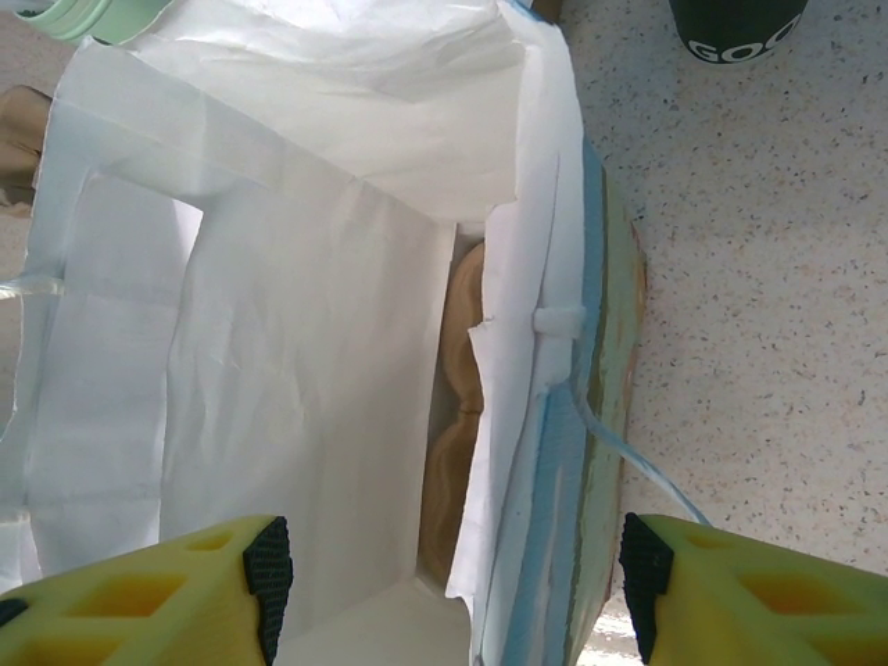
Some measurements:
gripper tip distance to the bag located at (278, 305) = 155 mm
